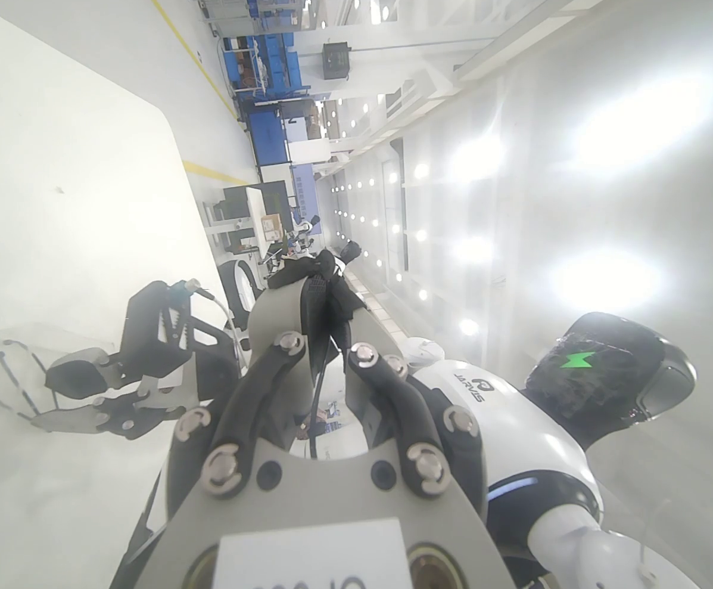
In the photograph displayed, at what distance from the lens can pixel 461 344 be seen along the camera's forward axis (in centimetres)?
522.5

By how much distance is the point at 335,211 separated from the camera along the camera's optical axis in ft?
22.82

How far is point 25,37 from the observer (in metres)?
0.28

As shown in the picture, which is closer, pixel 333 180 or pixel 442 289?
pixel 442 289

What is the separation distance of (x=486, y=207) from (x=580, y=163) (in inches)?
53.15

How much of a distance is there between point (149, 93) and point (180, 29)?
5.353ft

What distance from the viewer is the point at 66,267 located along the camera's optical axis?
288 millimetres

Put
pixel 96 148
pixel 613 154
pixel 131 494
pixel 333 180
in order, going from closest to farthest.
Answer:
pixel 131 494 < pixel 96 148 < pixel 613 154 < pixel 333 180

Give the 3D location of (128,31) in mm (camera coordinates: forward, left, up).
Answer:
(1638, 1586, 1819)

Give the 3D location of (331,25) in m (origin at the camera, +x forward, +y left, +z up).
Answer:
(4.401, 0.456, 4.642)

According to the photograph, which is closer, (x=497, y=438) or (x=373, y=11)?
(x=497, y=438)

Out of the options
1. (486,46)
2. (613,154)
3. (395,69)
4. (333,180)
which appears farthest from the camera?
(333,180)

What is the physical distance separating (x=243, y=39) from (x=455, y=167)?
13.745ft

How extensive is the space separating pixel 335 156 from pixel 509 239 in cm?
458.6

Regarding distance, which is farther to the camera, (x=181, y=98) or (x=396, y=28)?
(x=396, y=28)

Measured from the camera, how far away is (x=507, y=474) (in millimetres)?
398

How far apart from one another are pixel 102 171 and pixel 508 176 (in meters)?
4.55

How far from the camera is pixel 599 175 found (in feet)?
9.48

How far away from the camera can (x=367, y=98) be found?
5.90 metres

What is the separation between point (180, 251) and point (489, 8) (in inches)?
212.68

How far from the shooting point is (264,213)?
2.51 meters

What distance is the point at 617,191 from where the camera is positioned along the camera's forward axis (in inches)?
109.39

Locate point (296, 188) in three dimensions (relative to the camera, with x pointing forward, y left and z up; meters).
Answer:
(6.019, 1.430, 2.499)
